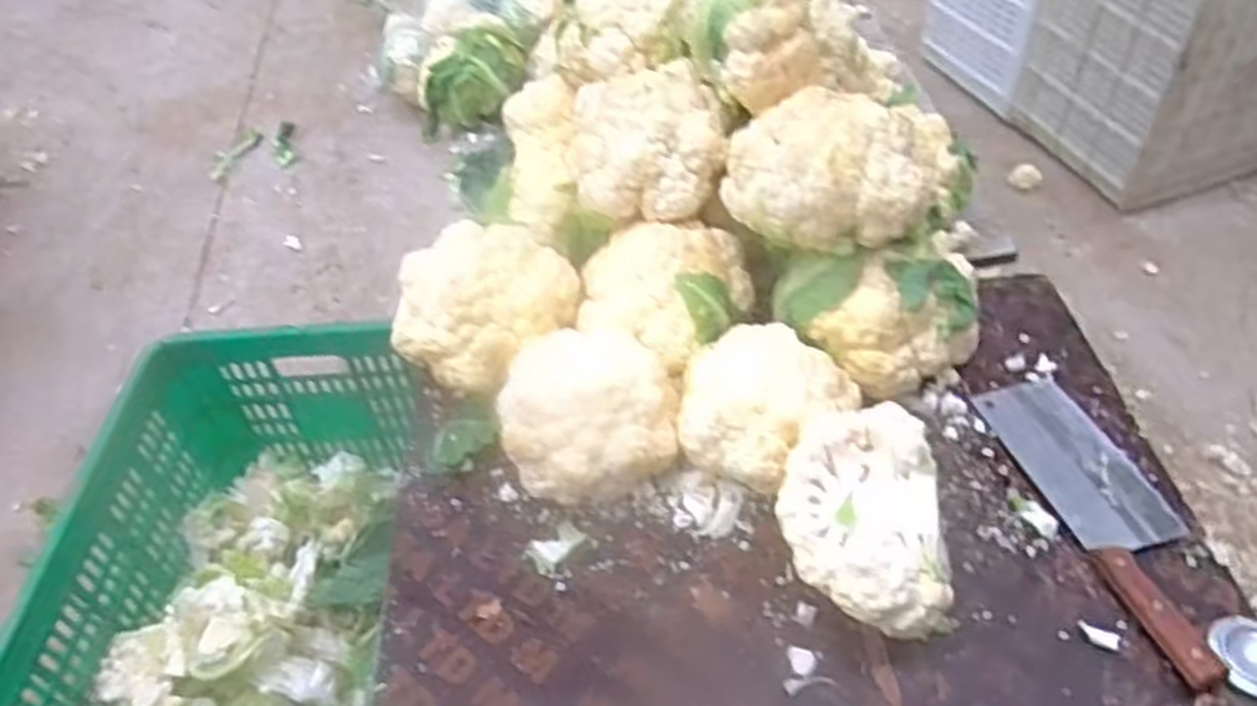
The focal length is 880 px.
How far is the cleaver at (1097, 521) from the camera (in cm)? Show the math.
Endpoints: (1001, 387), (1223, 678)
Actual size ≈ 31.9 cm
Apparent size = √((1223 - 1001)² + (678 - 387)²) = 366 px
Distance = focal length · actual size / apparent size = 880 · 31.9 / 366 = 76.7 cm
